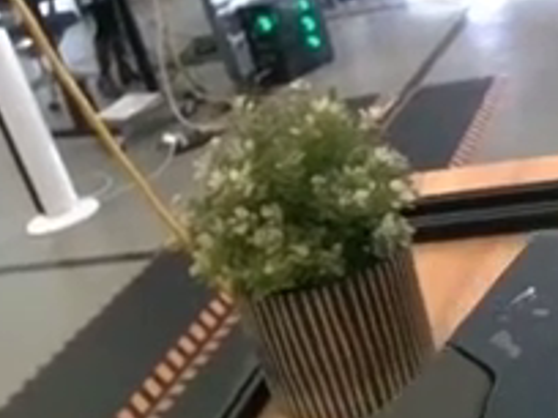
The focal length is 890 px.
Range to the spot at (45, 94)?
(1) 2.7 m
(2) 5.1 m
2
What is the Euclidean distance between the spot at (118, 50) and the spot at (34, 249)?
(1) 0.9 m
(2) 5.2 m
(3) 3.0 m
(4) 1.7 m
4
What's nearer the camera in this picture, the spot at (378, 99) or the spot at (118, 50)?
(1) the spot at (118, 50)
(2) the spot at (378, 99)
2
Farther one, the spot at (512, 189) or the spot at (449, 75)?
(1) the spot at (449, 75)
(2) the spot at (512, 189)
1
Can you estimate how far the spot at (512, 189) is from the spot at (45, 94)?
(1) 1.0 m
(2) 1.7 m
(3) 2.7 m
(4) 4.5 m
4
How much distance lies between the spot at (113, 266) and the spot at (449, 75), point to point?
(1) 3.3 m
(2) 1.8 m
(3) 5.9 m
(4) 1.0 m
2
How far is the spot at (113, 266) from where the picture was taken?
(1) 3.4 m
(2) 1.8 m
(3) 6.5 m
1
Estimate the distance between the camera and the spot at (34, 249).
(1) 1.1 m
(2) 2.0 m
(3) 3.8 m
3
